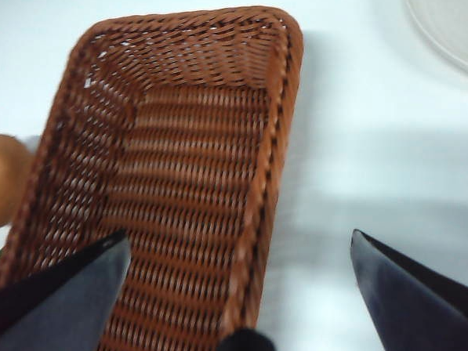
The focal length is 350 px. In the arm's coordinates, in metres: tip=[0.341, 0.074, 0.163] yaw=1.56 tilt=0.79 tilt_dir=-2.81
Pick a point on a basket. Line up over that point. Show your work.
Basket: pixel (164, 144)
Where the gripper would land: (301, 280)
Offset right in the picture ≈ -0.108 m
Offset up in the picture ≈ 0.110 m
Picture right, in the arm's axes = (cos(yaw), sin(yaw)) = (cos(1.56), sin(1.56)) = (0.011, 1.000)
Picture up, in the arm's axes = (-sin(yaw), cos(yaw)) = (-1.000, 0.011)
Move = offset right × picture right + offset up × picture up = -0.108 × (0.011, 1.000) + 0.110 × (-1.000, 0.011) = (-0.111, -0.107) m
New position = tip + move = (0.341, 0.074) + (-0.111, -0.107) = (0.230, -0.033) m
Length of the move = √((-0.111)² + (-0.107)²) = 0.154 m
Lined up already (within 0.02 m)? 0.154 ≥ 0.02, so no
